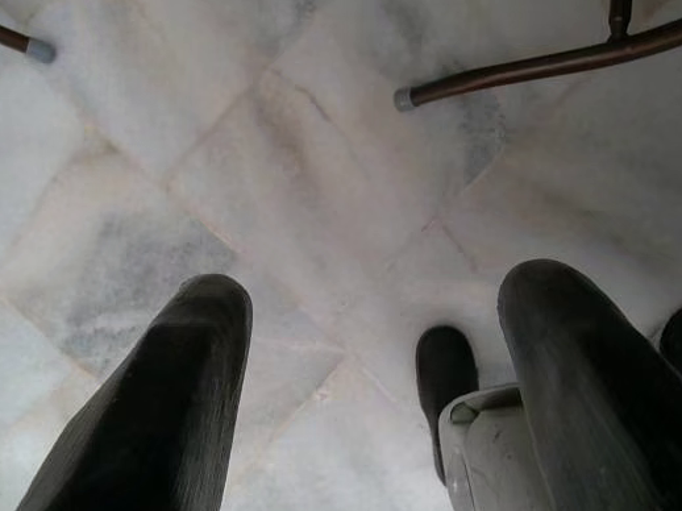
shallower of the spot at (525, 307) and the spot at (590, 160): the spot at (525, 307)
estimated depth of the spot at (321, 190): 646 mm
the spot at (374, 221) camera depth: 640 mm
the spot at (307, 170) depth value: 648 mm
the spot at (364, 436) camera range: 635 mm
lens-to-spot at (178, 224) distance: 660 mm
